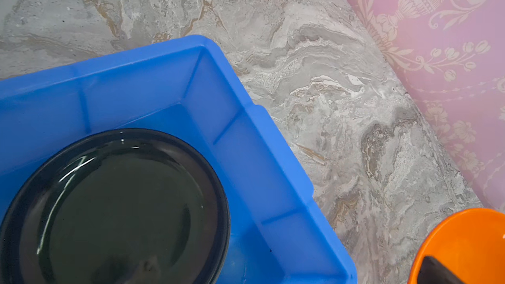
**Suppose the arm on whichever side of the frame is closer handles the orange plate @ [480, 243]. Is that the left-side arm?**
No

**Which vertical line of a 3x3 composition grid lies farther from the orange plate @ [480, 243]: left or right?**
Left

